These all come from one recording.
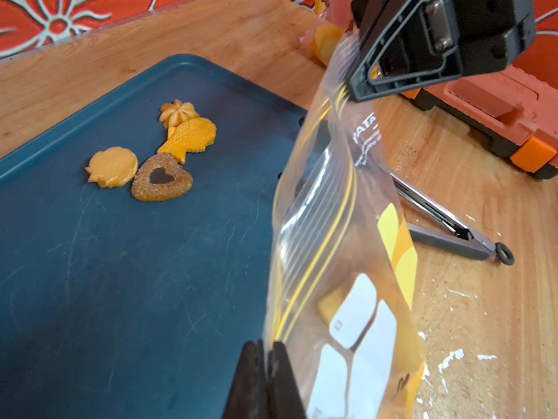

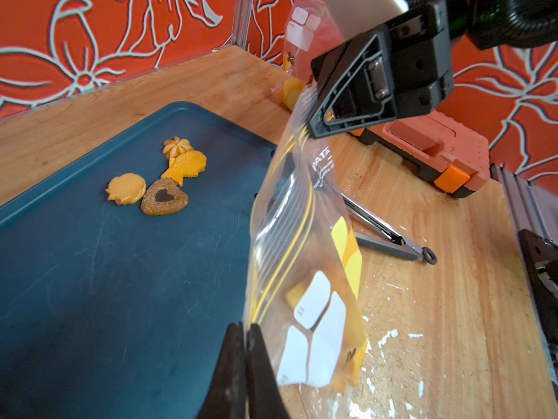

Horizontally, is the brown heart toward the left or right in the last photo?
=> Left
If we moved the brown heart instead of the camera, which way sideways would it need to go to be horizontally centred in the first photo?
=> Right
